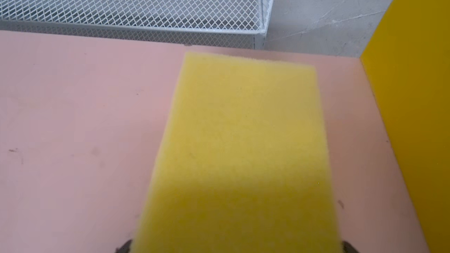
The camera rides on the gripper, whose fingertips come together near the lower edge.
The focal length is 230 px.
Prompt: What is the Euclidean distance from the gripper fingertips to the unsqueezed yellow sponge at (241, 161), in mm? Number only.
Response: 35

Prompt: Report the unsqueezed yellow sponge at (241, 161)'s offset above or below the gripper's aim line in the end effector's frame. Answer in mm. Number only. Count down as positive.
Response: -32

